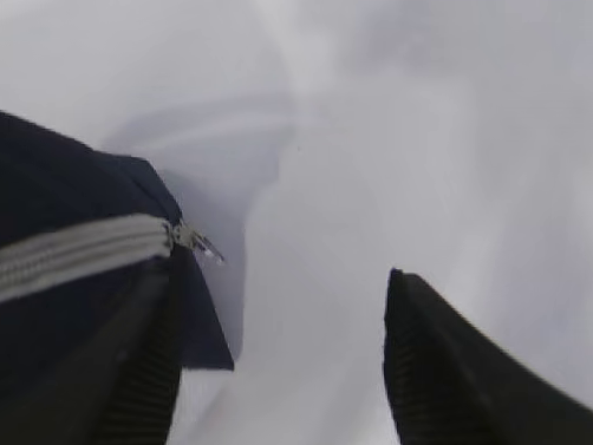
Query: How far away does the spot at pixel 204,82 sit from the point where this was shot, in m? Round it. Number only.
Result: 0.35
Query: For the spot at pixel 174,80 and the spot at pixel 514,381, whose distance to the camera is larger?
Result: spot at pixel 174,80
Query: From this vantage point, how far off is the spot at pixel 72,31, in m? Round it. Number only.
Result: 0.36
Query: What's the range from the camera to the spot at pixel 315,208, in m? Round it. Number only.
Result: 0.34
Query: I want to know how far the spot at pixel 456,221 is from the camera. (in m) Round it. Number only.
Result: 0.33
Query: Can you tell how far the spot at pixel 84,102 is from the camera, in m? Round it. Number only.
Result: 0.35
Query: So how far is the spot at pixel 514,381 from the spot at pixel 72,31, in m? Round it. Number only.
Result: 0.36
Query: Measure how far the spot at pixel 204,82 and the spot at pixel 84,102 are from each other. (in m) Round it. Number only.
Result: 0.07
